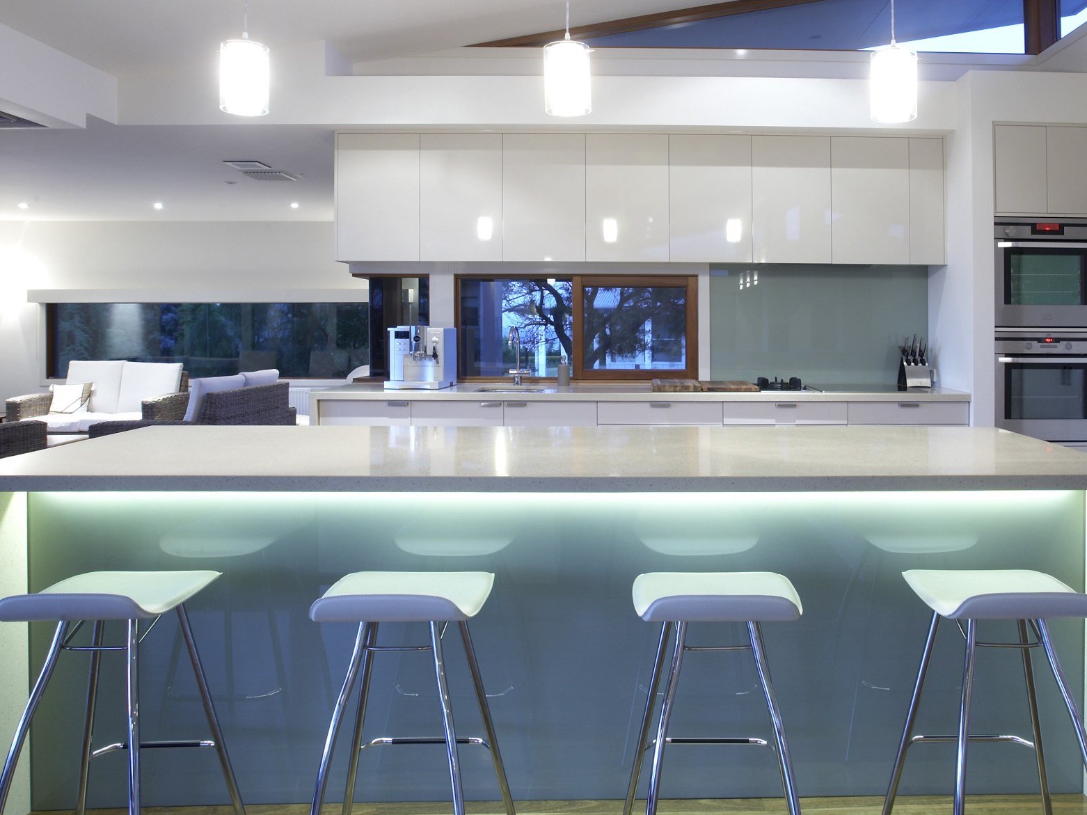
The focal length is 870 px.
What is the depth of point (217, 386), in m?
4.711
